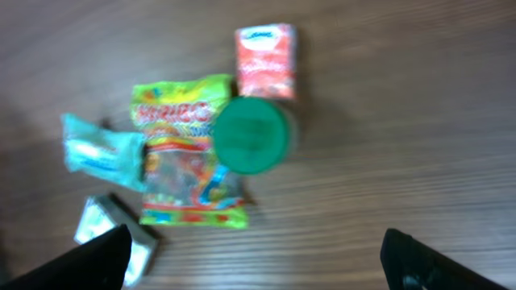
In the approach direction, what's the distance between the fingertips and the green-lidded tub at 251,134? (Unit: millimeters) 125 millimeters along the approach axis.
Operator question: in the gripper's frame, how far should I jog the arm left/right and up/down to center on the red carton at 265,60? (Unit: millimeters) It's 9 millimeters to the right and 39 millimeters up in the gripper's frame.
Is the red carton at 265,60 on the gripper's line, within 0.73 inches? no
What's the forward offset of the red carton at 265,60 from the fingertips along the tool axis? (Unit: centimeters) The red carton at 265,60: 20 centimeters.
